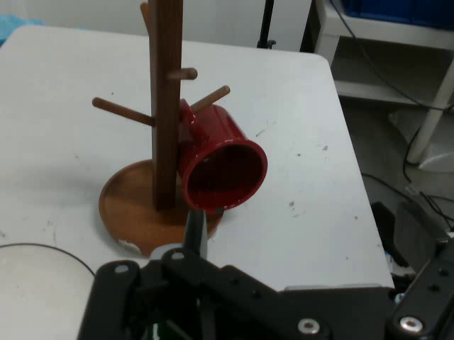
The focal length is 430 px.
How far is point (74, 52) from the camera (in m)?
0.750
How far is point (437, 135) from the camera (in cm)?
147.8
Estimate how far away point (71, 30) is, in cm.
80.0
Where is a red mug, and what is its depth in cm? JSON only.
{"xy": [223, 166], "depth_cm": 52.4}
